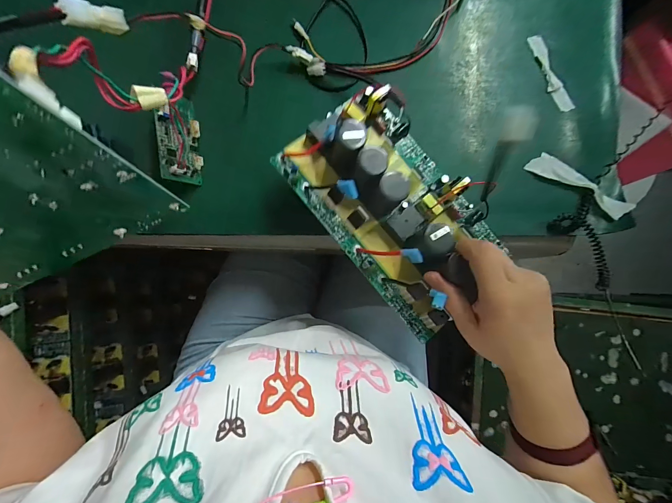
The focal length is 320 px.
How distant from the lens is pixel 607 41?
1.182 ft

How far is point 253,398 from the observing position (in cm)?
23.8

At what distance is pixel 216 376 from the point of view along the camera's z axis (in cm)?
25.2

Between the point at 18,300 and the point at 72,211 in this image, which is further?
the point at 18,300

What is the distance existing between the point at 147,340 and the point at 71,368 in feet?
0.76

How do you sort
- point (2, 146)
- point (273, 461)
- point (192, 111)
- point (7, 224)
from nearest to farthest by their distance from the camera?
1. point (2, 146)
2. point (7, 224)
3. point (273, 461)
4. point (192, 111)

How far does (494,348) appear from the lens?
27.5 cm

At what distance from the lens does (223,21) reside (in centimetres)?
39.7

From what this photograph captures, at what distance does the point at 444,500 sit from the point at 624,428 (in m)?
0.80

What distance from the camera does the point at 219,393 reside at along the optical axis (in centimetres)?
23.8

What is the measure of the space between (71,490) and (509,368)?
33.0cm

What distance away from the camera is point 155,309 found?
83.9 centimetres

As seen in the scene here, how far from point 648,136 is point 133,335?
1085 mm

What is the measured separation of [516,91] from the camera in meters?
0.37

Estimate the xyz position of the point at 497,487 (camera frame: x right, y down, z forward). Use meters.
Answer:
(0.110, 0.162, 0.222)

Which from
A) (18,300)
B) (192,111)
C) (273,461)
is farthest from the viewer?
(18,300)

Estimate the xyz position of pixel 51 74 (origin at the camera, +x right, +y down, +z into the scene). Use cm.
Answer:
(-26.0, -16.2, 29.6)

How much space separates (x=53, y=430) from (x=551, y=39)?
67.0 centimetres

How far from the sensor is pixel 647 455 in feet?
2.34

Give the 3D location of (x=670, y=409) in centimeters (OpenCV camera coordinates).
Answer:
(64.2, 30.3, 62.0)

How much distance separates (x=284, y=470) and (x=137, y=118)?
391 millimetres

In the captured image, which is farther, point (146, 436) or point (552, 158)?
point (552, 158)

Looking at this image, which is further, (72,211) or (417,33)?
(417,33)
